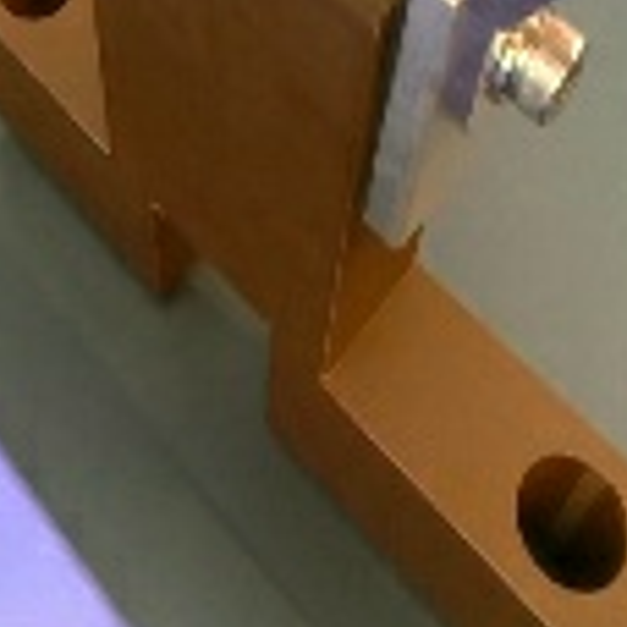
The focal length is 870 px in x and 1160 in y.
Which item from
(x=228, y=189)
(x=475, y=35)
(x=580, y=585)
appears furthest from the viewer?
(x=580, y=585)

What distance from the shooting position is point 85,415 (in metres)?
0.196

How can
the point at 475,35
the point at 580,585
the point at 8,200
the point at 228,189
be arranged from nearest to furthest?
the point at 475,35, the point at 228,189, the point at 580,585, the point at 8,200

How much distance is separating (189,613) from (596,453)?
8.6cm

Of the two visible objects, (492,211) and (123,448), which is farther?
(492,211)

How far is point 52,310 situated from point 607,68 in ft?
0.530

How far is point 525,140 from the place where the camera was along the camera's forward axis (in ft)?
0.782

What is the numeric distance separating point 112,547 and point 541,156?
0.441 ft

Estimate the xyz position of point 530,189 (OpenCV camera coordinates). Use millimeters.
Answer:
(56, -24, 231)

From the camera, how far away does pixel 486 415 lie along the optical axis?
7.31 inches

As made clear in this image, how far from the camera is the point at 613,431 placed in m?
0.203

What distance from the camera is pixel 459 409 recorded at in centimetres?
18.5

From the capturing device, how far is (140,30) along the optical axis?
16.2cm

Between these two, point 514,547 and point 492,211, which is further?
point 492,211

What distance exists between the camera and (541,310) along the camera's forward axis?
21.5cm

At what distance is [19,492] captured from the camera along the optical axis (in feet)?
0.427

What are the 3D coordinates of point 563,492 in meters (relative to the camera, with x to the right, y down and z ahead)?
(0.052, 0.028, 0.192)

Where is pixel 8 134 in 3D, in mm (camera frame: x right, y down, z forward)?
(-85, -37, 229)

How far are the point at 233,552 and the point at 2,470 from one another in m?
0.065

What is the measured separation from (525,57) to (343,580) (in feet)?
0.322

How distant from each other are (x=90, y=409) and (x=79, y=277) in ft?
0.094

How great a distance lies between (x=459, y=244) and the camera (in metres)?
0.222

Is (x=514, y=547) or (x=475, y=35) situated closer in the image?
(x=475, y=35)
